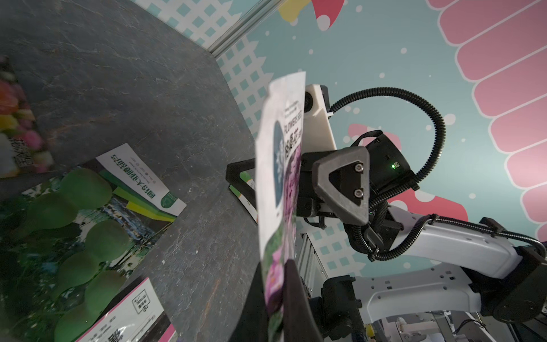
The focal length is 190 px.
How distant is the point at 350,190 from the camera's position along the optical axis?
176 millimetres

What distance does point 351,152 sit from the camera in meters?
0.166

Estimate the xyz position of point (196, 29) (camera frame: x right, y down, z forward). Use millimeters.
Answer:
(-255, -415, 617)

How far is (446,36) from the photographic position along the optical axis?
0.537 metres

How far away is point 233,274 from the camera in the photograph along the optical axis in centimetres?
33.5

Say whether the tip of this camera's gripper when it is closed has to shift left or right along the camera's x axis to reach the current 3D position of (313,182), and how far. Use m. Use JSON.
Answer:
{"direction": "right", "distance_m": 0.027}

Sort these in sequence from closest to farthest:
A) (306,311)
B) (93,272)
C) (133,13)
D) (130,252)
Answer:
(306,311)
(93,272)
(130,252)
(133,13)

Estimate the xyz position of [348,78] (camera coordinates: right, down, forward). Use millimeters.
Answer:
(238, -270, 624)

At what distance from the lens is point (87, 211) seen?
196 mm

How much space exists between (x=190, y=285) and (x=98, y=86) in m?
0.286

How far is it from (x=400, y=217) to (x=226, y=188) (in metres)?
0.330

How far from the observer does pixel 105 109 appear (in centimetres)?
25.9

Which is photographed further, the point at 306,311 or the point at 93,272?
the point at 93,272

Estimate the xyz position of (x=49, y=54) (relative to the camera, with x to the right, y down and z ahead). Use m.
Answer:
(-0.270, -0.126, 0.228)

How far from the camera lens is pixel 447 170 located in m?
0.576

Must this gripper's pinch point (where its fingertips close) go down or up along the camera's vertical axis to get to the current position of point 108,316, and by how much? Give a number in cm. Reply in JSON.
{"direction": "down", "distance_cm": 7.9}

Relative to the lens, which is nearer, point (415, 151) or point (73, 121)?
point (73, 121)

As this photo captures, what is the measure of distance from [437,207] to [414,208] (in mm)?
63

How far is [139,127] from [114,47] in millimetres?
144

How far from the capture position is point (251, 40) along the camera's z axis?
0.702 m

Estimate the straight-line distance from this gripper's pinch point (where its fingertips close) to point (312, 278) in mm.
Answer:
604

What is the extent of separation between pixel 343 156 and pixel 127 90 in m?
0.343

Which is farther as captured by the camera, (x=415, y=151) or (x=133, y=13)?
(x=415, y=151)

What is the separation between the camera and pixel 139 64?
351 mm

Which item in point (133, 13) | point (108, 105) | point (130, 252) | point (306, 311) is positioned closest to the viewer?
point (306, 311)

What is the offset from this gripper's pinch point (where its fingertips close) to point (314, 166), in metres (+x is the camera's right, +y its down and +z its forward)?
(0.028, -0.050, 0.046)

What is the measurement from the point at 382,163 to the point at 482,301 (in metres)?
0.293
